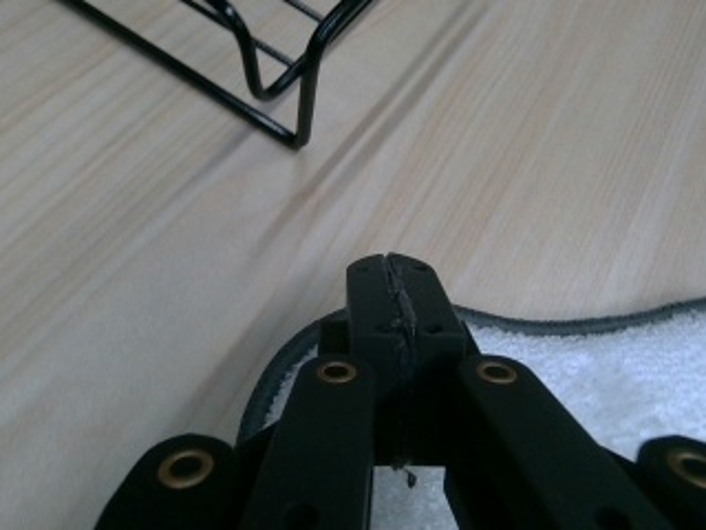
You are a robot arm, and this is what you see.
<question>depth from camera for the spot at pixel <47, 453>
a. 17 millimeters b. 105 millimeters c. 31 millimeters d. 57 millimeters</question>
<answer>b</answer>
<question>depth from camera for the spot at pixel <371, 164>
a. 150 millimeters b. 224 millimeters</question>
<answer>a</answer>
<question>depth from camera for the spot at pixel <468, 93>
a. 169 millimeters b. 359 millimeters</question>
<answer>a</answer>
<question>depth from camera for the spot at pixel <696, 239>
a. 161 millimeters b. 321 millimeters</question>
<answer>a</answer>
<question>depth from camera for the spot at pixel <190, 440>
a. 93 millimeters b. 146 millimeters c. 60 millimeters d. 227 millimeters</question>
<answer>c</answer>
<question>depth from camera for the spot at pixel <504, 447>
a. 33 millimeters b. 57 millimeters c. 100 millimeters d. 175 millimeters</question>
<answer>b</answer>
